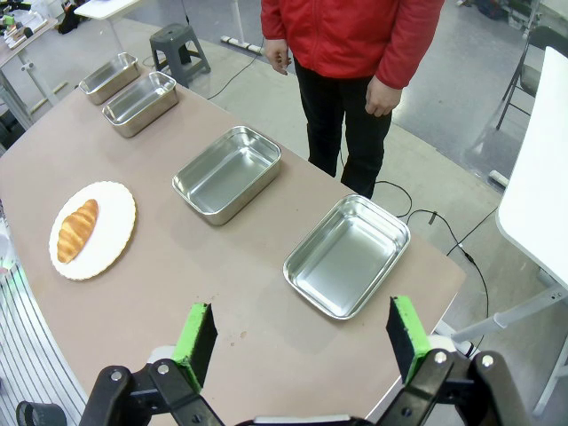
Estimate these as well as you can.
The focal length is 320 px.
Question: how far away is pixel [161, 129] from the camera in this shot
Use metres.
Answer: 0.703 m

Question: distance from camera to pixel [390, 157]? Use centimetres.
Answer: 172.7 cm

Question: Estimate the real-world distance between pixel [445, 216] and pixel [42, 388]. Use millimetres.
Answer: 1763 mm

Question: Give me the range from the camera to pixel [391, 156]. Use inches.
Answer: 68.1 in

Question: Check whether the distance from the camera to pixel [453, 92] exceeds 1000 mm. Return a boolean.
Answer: true

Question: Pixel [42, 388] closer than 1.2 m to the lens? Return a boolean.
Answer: true

